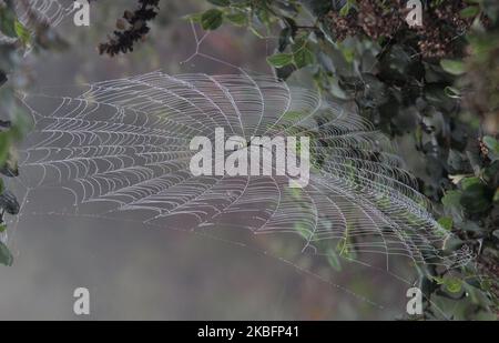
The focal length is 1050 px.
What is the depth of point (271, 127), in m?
0.946
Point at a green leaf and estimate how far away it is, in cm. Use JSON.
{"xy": [476, 199], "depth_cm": 80.7}
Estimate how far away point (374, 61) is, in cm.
95.1
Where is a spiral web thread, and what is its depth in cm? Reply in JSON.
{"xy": [163, 185], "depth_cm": 101.9}
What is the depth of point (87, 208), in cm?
105.9
